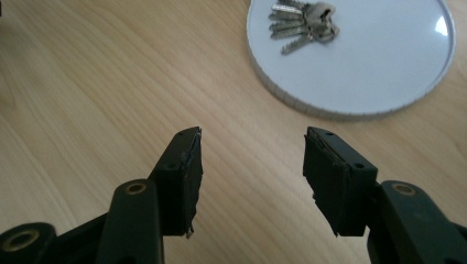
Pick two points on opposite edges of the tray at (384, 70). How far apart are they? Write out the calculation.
Physical span ≈ 15.6 cm
Edge pixels: (251, 60), (451, 60)
Apparent span = 451 - 251 = 200 px
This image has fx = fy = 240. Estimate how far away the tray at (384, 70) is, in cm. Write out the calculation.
Distance = focal length * physical span / apparent span = 240 * 15.6 / 200 = 18.7 cm
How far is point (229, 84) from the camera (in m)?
0.21
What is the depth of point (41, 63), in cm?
23.5
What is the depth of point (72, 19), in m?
0.25
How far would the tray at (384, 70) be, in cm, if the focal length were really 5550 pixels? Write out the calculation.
Distance = focal length * physical span / apparent span = 5550 * 15.6 / 200 = 432.9 cm
